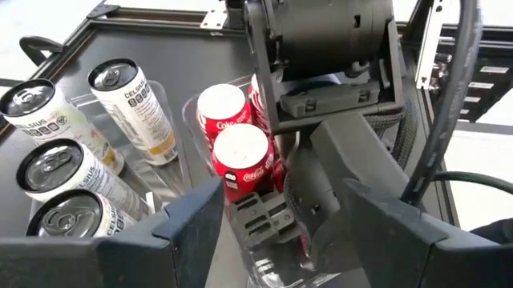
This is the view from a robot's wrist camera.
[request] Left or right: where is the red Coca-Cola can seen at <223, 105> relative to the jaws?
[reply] left
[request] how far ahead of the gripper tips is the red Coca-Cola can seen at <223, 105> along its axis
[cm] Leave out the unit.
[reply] 24.4
